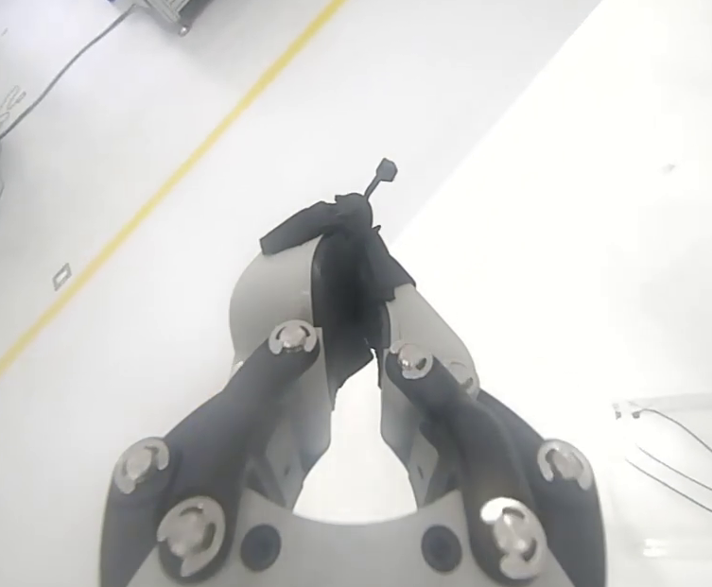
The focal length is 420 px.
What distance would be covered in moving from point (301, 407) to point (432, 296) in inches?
14.80

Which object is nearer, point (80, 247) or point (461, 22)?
point (461, 22)

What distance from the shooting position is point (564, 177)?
1.402 ft

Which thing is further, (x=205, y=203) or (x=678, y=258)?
(x=205, y=203)

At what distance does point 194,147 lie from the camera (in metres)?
2.057

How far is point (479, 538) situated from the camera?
0.066m

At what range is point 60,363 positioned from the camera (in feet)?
6.254

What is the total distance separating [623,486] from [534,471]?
1.042 feet

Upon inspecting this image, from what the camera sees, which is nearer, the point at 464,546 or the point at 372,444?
the point at 464,546

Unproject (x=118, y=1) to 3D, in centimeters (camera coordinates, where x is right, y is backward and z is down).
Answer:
(-203.1, -335.7, -251.3)

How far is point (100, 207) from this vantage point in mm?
2269

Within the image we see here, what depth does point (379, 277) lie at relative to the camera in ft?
0.374

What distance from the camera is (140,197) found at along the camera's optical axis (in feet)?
6.960

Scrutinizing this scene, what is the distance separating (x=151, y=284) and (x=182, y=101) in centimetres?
114.2

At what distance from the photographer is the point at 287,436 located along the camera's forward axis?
8.9 cm

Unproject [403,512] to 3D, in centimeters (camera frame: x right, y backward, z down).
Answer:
(4.2, -39.4, 18.9)

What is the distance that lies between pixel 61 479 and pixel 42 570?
0.267 m

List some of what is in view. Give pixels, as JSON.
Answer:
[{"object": "zip tie", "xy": [383, 174]}]
